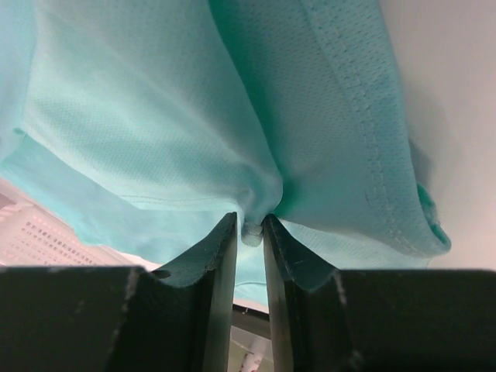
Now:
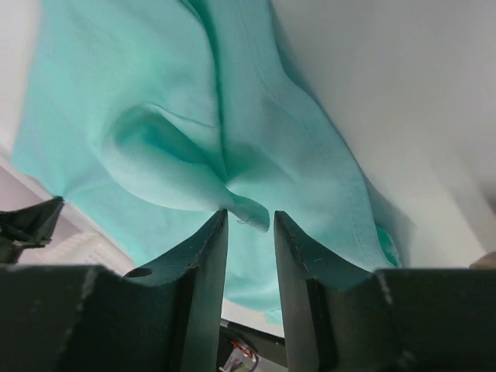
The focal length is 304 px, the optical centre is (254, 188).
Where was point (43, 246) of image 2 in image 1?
out of view
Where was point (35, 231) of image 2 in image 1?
out of view
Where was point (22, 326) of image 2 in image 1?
on the gripper
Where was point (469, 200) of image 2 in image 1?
out of view
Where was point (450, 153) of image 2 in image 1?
out of view
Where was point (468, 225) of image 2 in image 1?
out of view
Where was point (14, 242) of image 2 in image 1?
out of view
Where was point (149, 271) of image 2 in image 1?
on the gripper
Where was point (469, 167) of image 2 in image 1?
out of view
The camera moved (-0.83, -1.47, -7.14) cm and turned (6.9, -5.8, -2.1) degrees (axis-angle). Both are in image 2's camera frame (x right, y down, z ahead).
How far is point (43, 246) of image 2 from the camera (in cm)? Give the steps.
Same point in image 1: out of view, so can't triangulate
Depth ≈ 53.3 cm
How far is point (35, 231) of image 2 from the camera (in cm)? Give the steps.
Same point in image 1: out of view, so can't triangulate
Depth ≈ 52.9 cm
